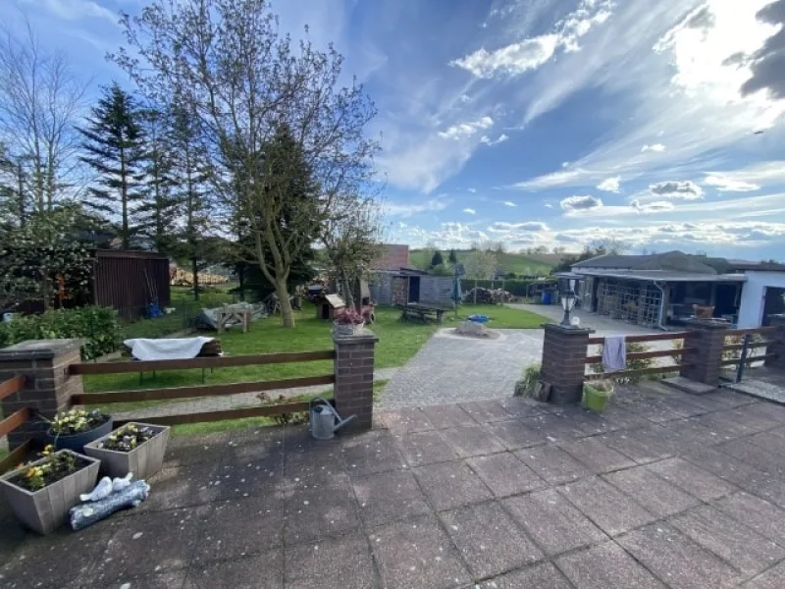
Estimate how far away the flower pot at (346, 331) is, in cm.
319.1
